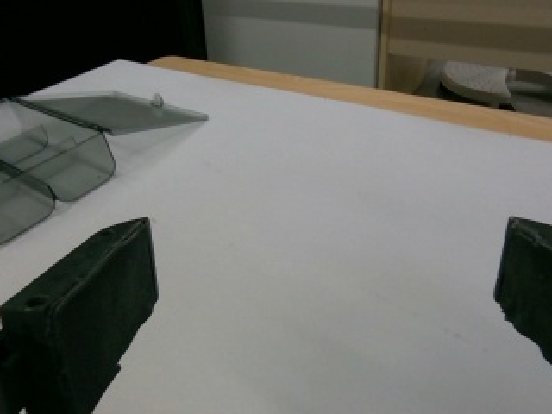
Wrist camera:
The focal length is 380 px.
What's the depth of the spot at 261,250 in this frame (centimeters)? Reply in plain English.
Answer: The estimated depth of the spot at 261,250 from the camera is 26.2 centimeters.
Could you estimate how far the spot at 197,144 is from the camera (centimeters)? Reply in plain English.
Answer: From the lens, the spot at 197,144 is about 39.2 centimeters away.
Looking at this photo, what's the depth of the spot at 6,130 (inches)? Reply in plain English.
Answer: The camera is separated from the spot at 6,130 by 18.1 inches.
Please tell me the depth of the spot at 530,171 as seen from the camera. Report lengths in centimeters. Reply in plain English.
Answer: The spot at 530,171 has a depth from the camera of 30.2 centimeters.
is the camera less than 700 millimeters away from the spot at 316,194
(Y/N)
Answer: Y.
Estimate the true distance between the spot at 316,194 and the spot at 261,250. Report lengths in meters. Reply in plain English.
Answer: The spot at 316,194 and the spot at 261,250 are 0.074 meters apart.
